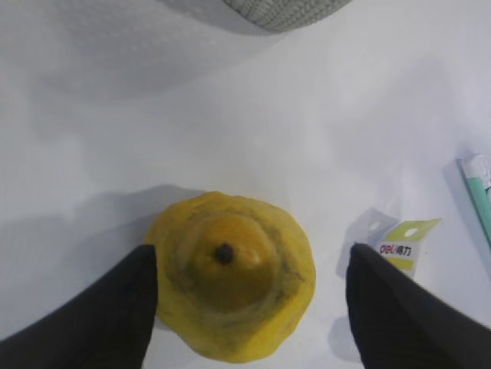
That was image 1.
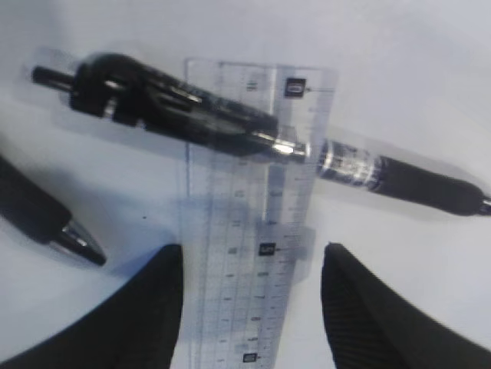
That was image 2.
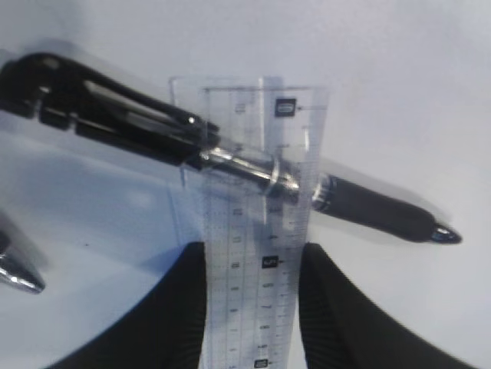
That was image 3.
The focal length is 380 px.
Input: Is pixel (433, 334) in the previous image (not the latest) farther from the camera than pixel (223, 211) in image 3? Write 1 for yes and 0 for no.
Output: 0
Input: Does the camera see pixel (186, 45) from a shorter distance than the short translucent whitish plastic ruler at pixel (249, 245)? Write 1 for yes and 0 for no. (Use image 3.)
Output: 1
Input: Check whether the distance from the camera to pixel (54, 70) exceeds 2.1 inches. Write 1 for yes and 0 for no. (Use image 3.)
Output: 1
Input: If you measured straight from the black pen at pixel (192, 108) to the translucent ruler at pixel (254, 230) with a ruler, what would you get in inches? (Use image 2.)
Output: 1.8 inches
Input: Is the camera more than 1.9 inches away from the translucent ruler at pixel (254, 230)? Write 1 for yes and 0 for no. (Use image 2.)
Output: 1
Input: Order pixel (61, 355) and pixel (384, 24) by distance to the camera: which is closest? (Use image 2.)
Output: pixel (61, 355)
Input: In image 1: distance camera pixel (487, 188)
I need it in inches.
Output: 9.2 inches
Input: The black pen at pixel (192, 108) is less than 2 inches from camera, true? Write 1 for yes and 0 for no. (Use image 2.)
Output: 0
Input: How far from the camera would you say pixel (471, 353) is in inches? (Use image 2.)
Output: 2.6 inches
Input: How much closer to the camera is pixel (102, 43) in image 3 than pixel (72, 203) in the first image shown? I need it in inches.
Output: 3.6 inches
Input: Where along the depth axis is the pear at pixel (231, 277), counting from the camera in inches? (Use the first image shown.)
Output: 4.4 inches
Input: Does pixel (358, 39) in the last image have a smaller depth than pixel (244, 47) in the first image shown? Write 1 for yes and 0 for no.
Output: 1
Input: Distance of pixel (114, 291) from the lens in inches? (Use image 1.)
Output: 3.5 inches
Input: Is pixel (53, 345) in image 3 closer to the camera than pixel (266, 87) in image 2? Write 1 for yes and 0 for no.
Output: 0
